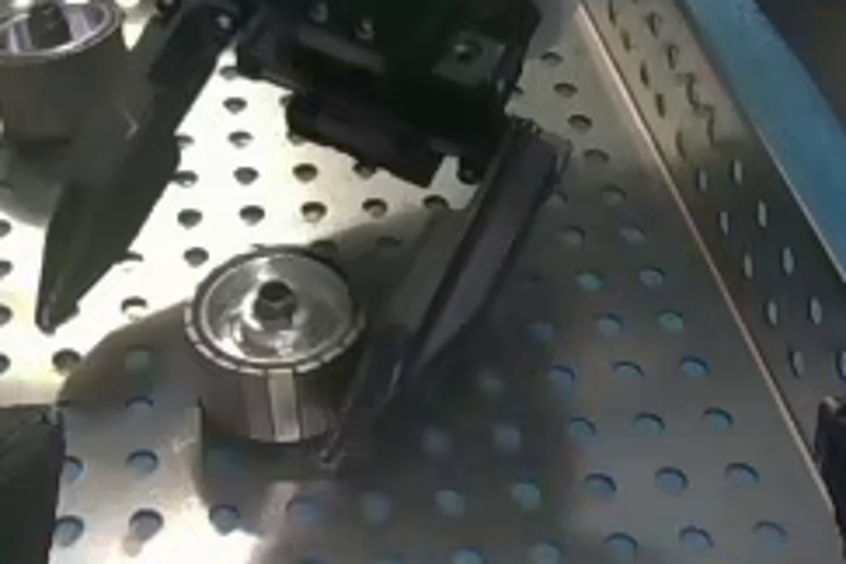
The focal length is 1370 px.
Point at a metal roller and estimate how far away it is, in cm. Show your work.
Location: (273, 322)
Edge pixels: (246, 437), (292, 252)
Size in pixels = √((292 - 246)² + (437 - 252)²) = 191 px
Real size ≈ 3.8 cm
Distance from the camera = focal length × real size / size in pixels = 1370 × 3.8 / 191 = 27.3 cm
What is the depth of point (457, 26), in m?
0.267
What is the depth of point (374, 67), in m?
0.276
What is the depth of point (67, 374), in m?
0.283
